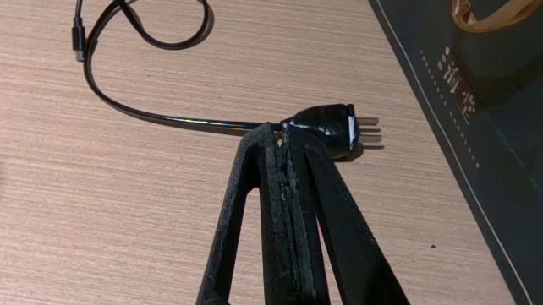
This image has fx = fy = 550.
(1) ok so point x=99, y=10 and the black plug at x=333, y=127, which one is further away from the camera in this shot
Reply in plain English.
Solution: The more distant is point x=99, y=10.
(2) How far into the scene is point x=497, y=223, counting from the camera in inches? Reply in plain English.
Solution: 12.2 inches.
(3) what is distance of point x=47, y=99 to the camera
I need it in inches. Reply in plain English.
Solution: Its depth is about 13.7 inches.
